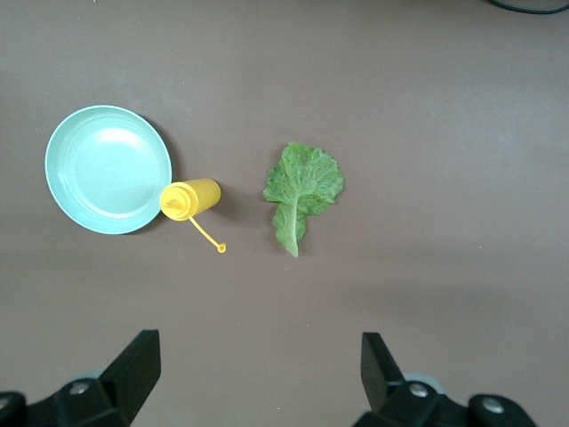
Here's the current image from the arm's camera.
**Placing cropped thumbnails of the leaf and the yellow squeeze bottle at pixel (x=184, y=199) side by side in their original left-to-right order, which would be at the left end, the leaf or the yellow squeeze bottle at pixel (x=184, y=199)?**
the yellow squeeze bottle

**If you average the pixel positions of the leaf and the yellow squeeze bottle at pixel (x=184, y=199), is the result to the right or left of the leaf?**
left

